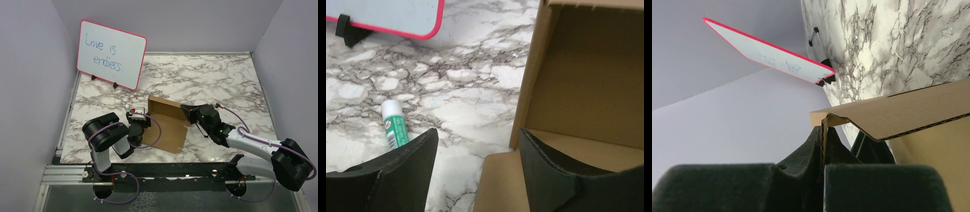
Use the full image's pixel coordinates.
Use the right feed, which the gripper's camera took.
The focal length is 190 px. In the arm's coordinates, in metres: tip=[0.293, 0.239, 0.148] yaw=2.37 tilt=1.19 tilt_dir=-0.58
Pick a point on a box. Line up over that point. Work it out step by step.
Box: pixel (933, 106)
Going straight down, the gripper lands at: (963, 78)
Gap right in the image ≈ 0.029 m, after correcting for the viewing angle (in raw pixels, the point is left of the landing spot)
Gap up in the image ≈ 0.052 m, after correcting for the viewing angle (in raw pixels, the point is below the landing spot)
Image right, in the arm's axes = (cos(yaw), sin(yaw)) = (cos(2.37), sin(2.37)) = (-0.717, 0.697)
Image up, in the arm's axes = (-sin(yaw), cos(yaw)) = (-0.697, -0.717)
Move = gap right × image right + gap up × image up = 0.029 × (-0.717, 0.697) + 0.052 × (-0.697, -0.717) = (-0.057, -0.017) m
Target = tip + move = (0.293, 0.239) + (-0.057, -0.017) = (0.236, 0.222) m
Distance to move = √((-0.057)² + (-0.017)²) = 0.059 m
Lined up to begin with (within 0.02 m)? 0.059 ≥ 0.02, so no
